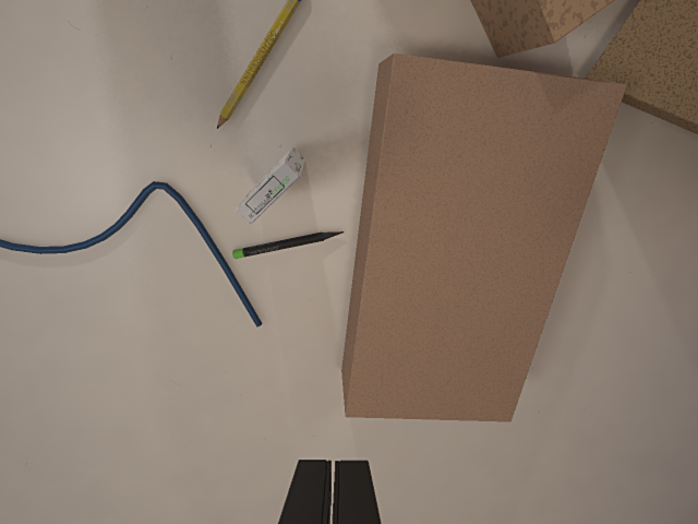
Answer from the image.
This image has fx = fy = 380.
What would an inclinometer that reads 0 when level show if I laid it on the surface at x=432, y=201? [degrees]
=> around 0 deg
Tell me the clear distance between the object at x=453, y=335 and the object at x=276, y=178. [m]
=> around 0.045 metres
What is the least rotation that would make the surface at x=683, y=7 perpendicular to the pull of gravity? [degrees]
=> around 38 deg
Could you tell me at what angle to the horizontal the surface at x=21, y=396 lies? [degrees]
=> around 0 deg
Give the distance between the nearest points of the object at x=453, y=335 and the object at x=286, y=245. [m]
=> around 0.011 metres
